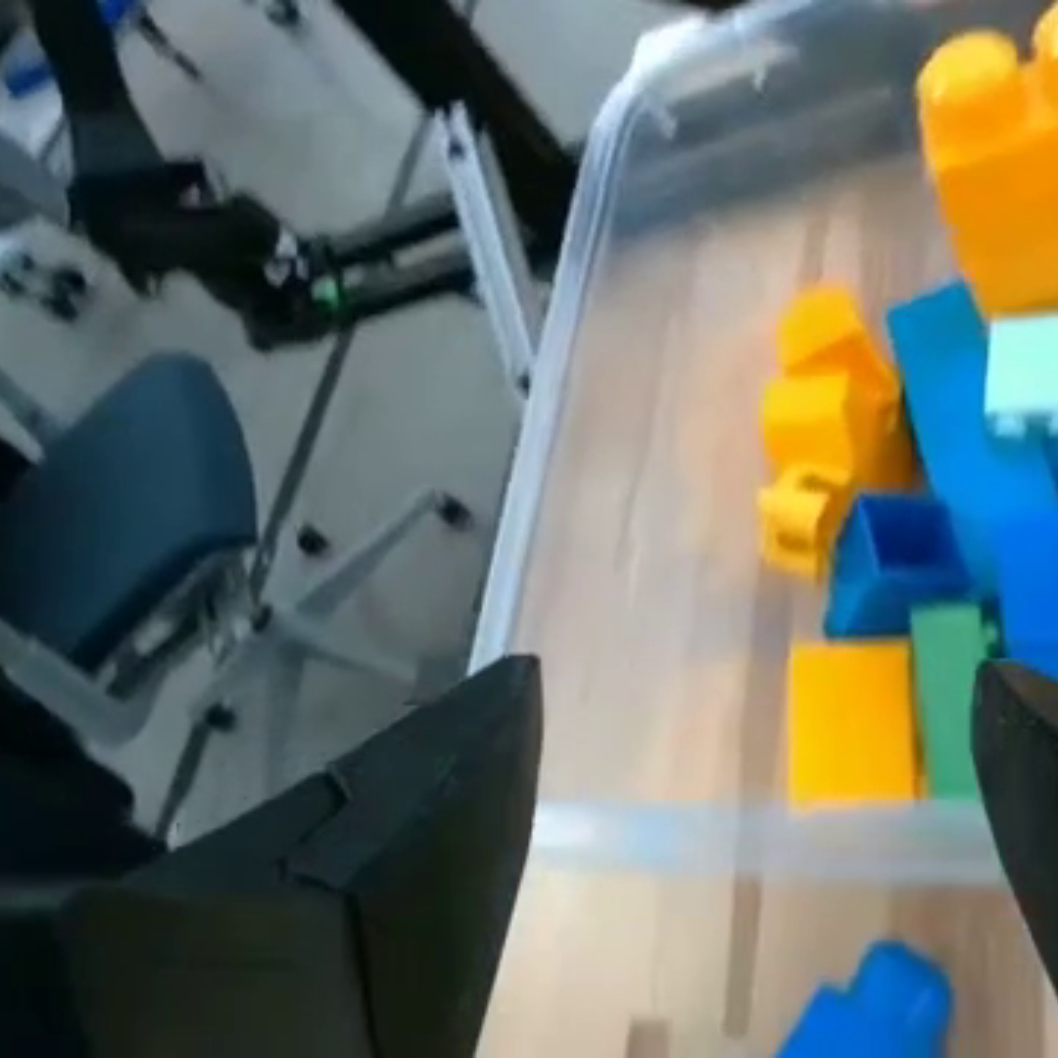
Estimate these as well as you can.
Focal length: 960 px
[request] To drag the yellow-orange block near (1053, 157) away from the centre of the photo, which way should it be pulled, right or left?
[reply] right
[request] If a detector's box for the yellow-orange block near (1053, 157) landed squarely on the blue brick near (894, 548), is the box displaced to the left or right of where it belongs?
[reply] left
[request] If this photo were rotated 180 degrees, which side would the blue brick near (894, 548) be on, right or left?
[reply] left
